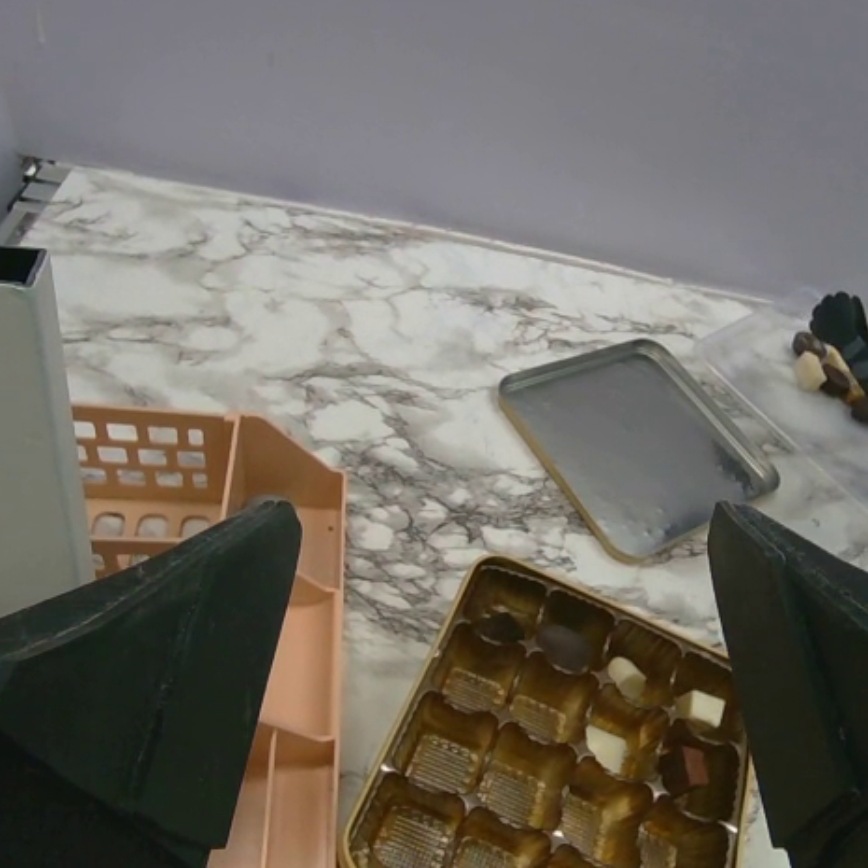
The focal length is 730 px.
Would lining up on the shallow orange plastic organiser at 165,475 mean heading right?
No
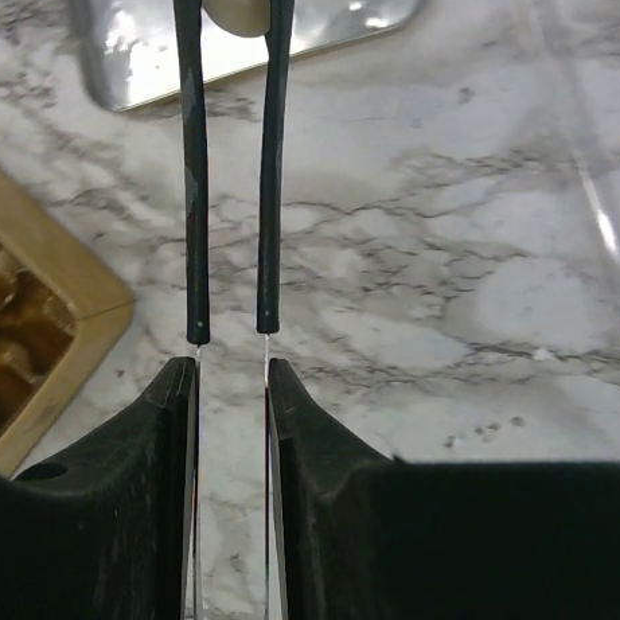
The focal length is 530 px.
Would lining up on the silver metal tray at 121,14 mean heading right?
No
